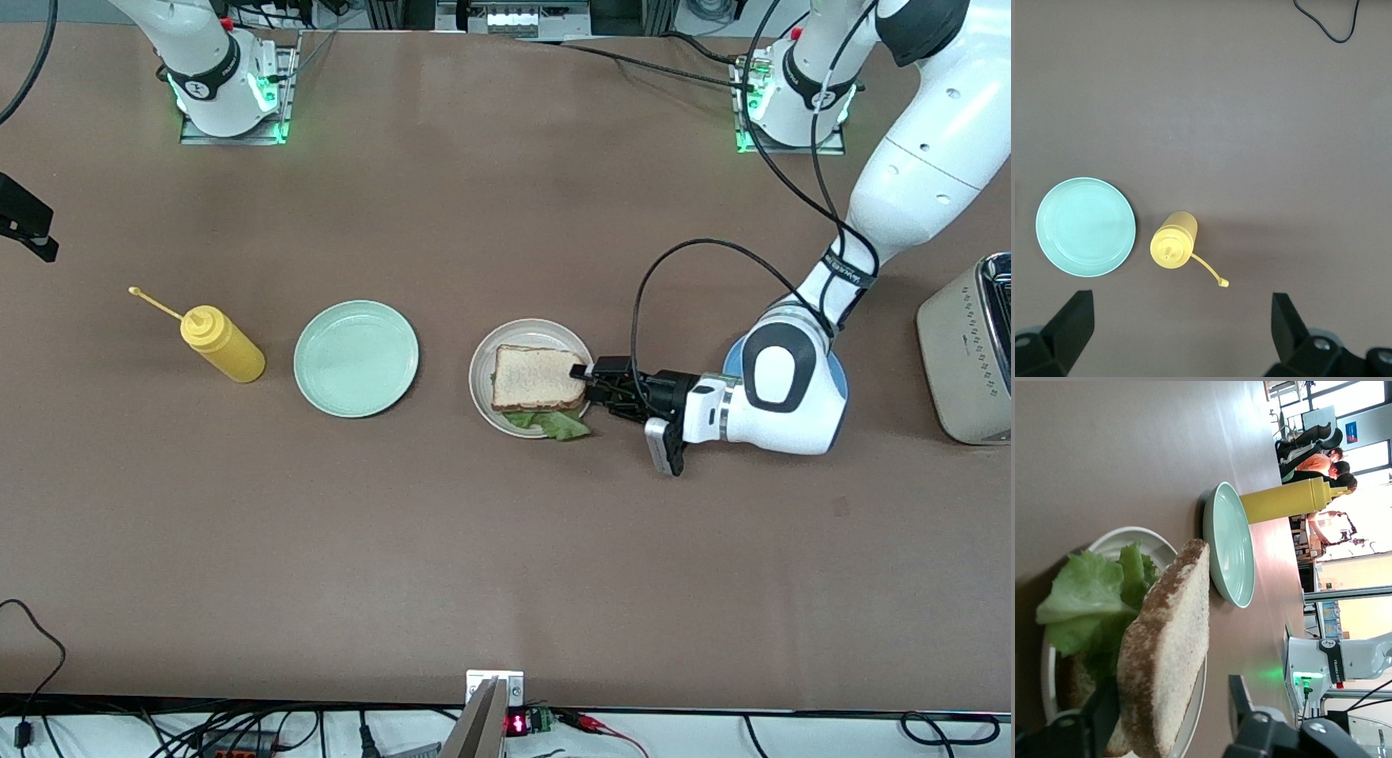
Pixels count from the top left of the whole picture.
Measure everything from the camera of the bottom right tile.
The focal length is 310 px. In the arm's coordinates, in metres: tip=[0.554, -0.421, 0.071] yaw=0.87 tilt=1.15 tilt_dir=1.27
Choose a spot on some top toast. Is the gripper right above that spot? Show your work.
Top toast: at (1164, 649)
Spot straight below the gripper: (1174, 690)
Offset right in the image: about -0.024 m
Offset up in the image: about 0.020 m
Image right, in the arm's axes = (cos(yaw), sin(yaw)) = (cos(0.87), sin(0.87)) = (0.645, 0.764)
Image up, in the arm's axes = (-sin(yaw), cos(yaw)) = (-0.764, 0.645)
Move = offset right * image right + offset up * image up = -0.024 * (0.645, 0.764) + 0.020 * (-0.764, 0.645) = (-0.031, -0.005) m
Goal = tip + move = (0.554, -0.421) + (-0.031, -0.005) = (0.523, -0.426) m
Length of the move = sqrt((-0.031)^2 + (-0.005)^2) = 0.031 m
Lined up (within 0.02 m)? 0.031 >= 0.02, so no
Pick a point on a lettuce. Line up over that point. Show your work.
Lettuce: at (1088, 599)
Spot straight below the gripper: (1174, 690)
Offset right in the image: about -0.034 m
Offset up in the image: about 0.048 m
Image right, in the arm's axes = (cos(yaw), sin(yaw)) = (cos(0.87), sin(0.87)) = (0.645, 0.764)
Image up, in the arm's axes = (-sin(yaw), cos(yaw)) = (-0.764, 0.645)
Move = offset right * image right + offset up * image up = -0.034 * (0.645, 0.764) + 0.048 * (-0.764, 0.645) = (-0.059, 0.005) m
Goal = tip + move = (0.554, -0.421) + (-0.059, 0.005) = (0.495, -0.416) m
Length of the move = sqrt((-0.059)^2 + 0.005^2) = 0.059 m
Lined up before moving (within 0.02 m)? 0.059 >= 0.02, so no
